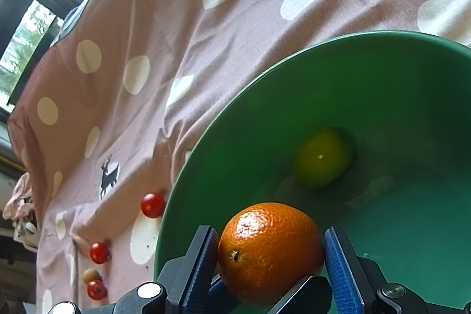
Judged by distance to the camera, the green fruit at <321, 157> versus the orange at <268, 250> is farther.
For the orange at <268, 250> versus the green fruit at <321, 157> in the camera frame, the vertical direction is down.
the way the green fruit at <321, 157> has to move sideways to be horizontally centred in the shot: left.
